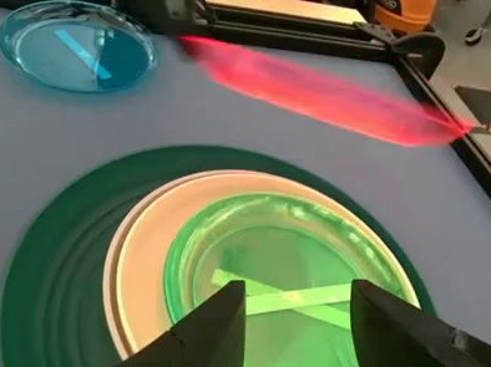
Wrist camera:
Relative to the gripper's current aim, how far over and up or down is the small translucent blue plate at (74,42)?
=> Left: 8.3 inches, up: 3.6 inches
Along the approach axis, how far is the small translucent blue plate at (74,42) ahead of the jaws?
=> 15.2 inches
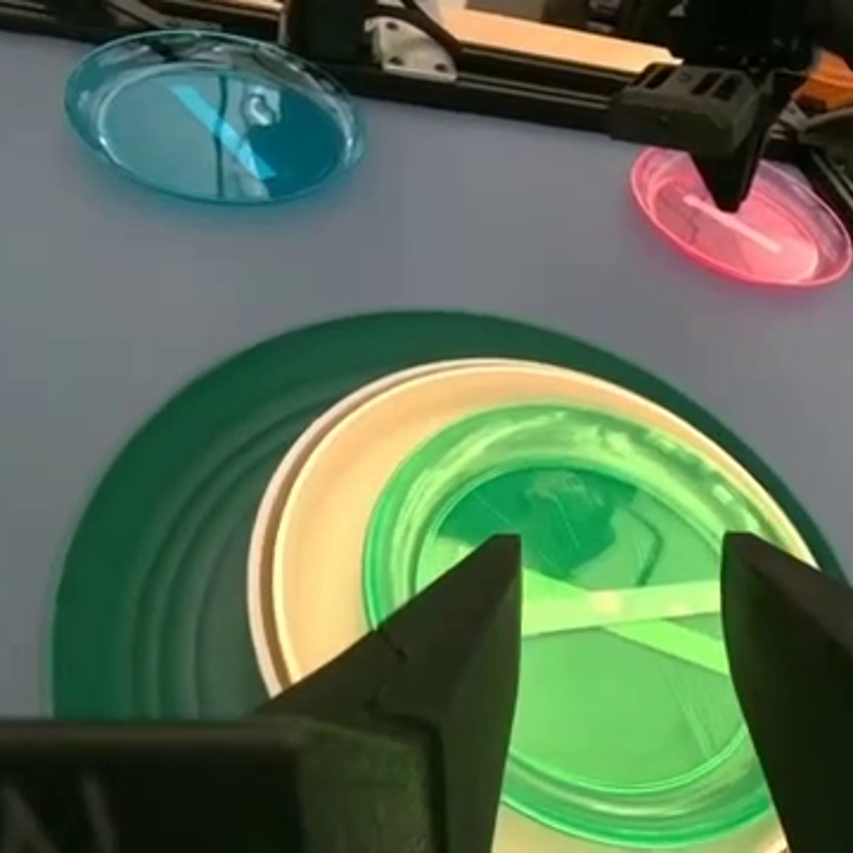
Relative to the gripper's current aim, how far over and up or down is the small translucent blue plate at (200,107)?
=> Left: 8.3 inches, up: 3.1 inches
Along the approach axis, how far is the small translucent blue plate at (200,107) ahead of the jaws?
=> 15.3 inches
